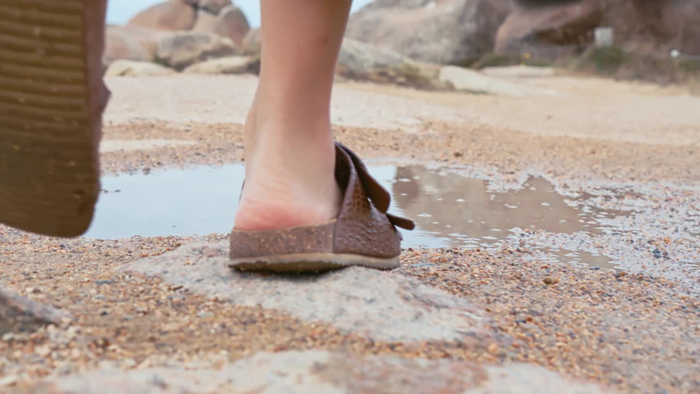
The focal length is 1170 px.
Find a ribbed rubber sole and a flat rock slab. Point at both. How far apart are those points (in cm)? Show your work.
Ribbed rubber sole: pixel (310, 263), depth ≈ 87.7 cm
Flat rock slab: pixel (324, 376), depth ≈ 71.9 cm
Gap in the image plane ≈ 6.2 cm
Depth gap = 87.7 - 71.9 = 15.8 cm
Distance = sqrt(gap in the image plane^2 + depth gap^2) = sqrt(6.2^2 + 15.8^2) = 17.0 cm
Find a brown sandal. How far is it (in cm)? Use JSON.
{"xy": [334, 236], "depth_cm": 88.9}
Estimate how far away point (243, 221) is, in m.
0.89
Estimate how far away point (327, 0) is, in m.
0.87
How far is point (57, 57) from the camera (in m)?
0.72
